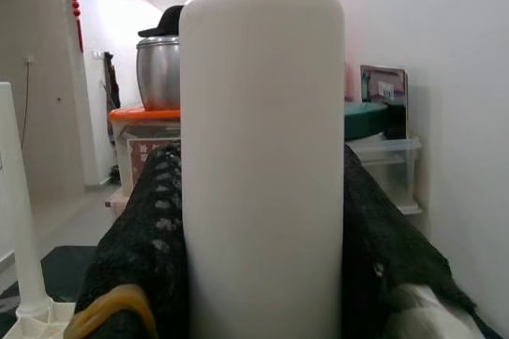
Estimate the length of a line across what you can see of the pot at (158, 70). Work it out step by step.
Actual size ≈ 23.0 cm
Opposite edges: (158, 36), (158, 110)
Size in pixels = 110 − 36 = 74 px
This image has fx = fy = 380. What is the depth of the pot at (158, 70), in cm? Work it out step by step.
Depth = focal length × actual size ÷ size in pixels = 380 × 23.0 ÷ 74 = 118.1 cm
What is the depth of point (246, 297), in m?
0.060
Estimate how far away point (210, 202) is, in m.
0.061
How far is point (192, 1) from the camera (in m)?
0.063
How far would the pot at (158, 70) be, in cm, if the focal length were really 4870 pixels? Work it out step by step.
Depth = focal length × actual size ÷ size in pixels = 4870 × 23.0 ÷ 74 = 1513.6 cm
